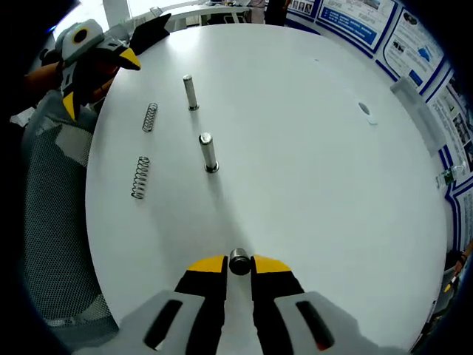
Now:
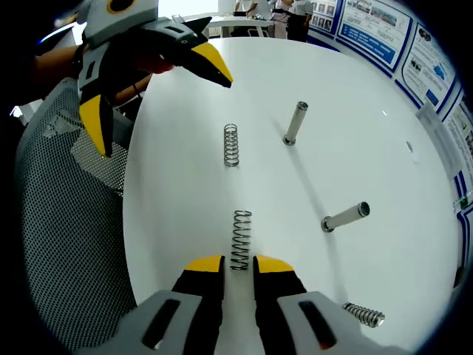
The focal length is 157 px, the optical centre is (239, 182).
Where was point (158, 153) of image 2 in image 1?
[109, 132]
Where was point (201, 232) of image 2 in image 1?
[123, 176]
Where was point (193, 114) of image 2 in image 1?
[134, 101]
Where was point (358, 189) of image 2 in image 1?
[256, 138]
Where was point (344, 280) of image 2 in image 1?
[230, 221]
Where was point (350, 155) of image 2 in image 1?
[256, 111]
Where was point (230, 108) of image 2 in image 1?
[159, 92]
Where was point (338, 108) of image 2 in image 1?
[262, 75]
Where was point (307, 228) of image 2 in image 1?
[191, 168]
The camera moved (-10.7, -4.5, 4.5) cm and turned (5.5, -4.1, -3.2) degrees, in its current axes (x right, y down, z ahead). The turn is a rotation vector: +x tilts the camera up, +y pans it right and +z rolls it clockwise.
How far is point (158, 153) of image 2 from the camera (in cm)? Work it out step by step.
In image 1: (109, 132)
Lens distortion: too large to triangulate
Depth by eye ≈ 17.0 cm
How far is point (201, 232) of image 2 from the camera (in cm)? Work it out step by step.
In image 1: (123, 176)
Lens distortion: too large to triangulate
Depth by eye ≈ 13.3 cm
